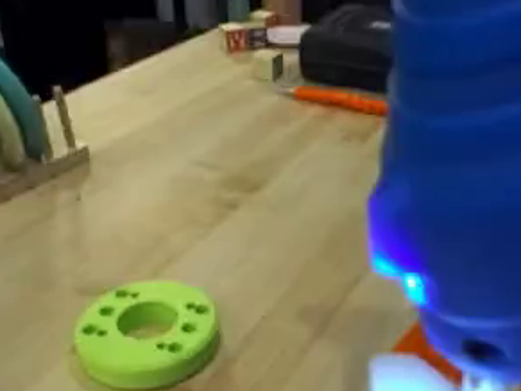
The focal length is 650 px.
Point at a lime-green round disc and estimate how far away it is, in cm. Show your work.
Location: (145, 334)
Endpoints: (76, 341), (217, 328)
Apparent size = √((217 − 76)² + (341 − 328)²) = 142 px
Physical size ≈ 8.4 cm
Distance = focal length × physical size ÷ apparent size = 650 × 8.4 ÷ 142 = 38.5 cm
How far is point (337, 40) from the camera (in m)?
0.796
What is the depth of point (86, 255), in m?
0.507
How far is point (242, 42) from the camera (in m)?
0.920
